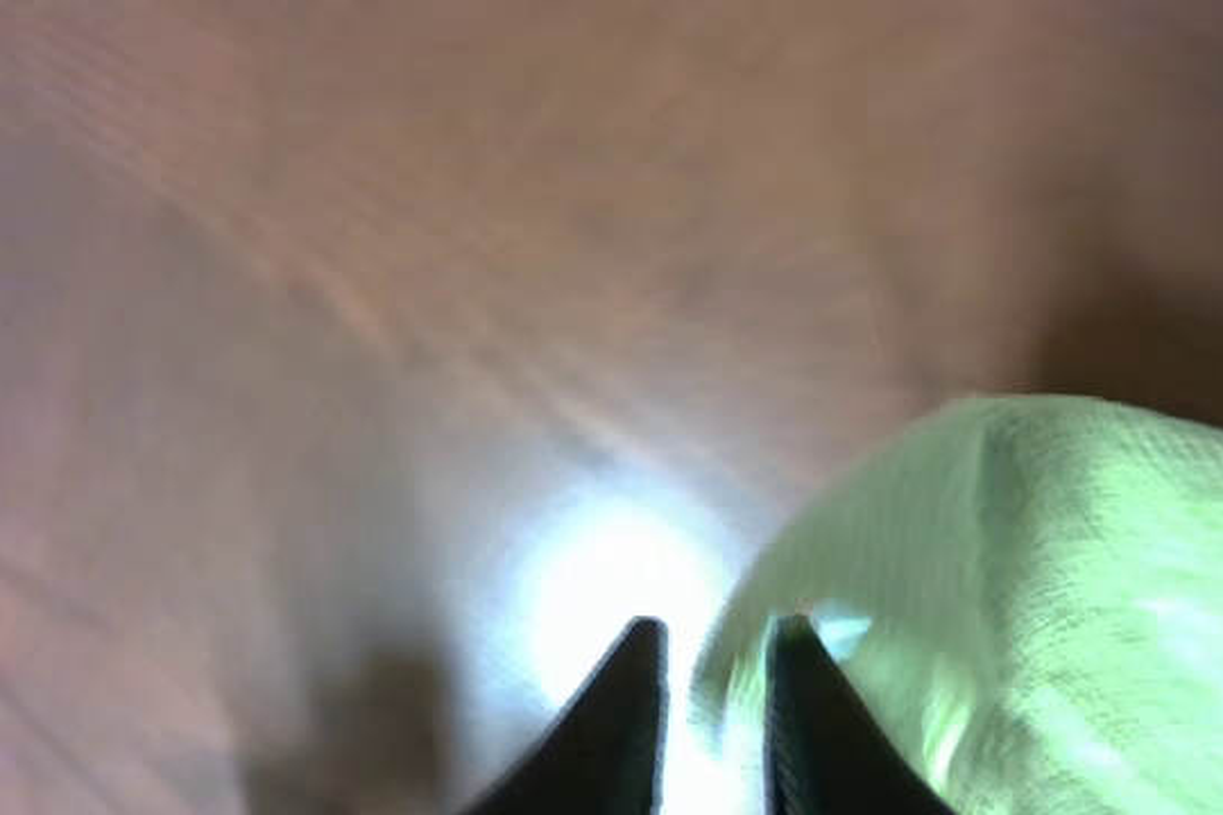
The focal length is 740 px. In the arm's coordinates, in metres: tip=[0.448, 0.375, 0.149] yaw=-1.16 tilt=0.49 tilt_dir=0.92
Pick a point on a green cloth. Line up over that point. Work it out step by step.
Green cloth: at (1142, 580)
Spot straight below the gripper: (834, 511)
Offset right in the picture ≈ 0.090 m
Offset up in the picture ≈ -0.016 m
Picture right, in the arm's axes = (cos(yaw), sin(yaw)) = (cos(-1.16), sin(-1.16)) = (0.399, -0.917)
Picture up, in the arm's axes = (-sin(yaw), cos(yaw)) = (0.917, 0.399)
Move = offset right × picture right + offset up × picture up = 0.090 × (0.399, -0.917) + (-0.016) × (0.917, 0.399) = (0.021, -0.089) m
Target = tip + move = (0.448, 0.375) + (0.021, -0.089) = (0.469, 0.286) m
Distance to move = √(0.021² + (-0.089)²) = 0.091 m
Lined up before moving (within 0.02 m)? 0.091 ≥ 0.02, so no
